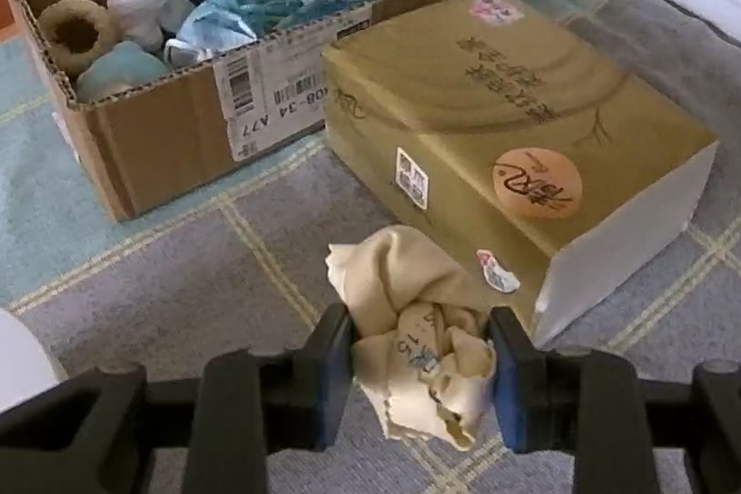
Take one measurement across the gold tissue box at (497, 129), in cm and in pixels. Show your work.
True span ~ 14.5 cm
Edge pixels: (374, 28), (653, 257)
Apparent span = sqrt((653 - 374)**2 + (257 - 28)**2) = 361 px
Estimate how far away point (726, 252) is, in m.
0.27
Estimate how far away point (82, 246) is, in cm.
26.4
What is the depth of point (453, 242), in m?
0.25
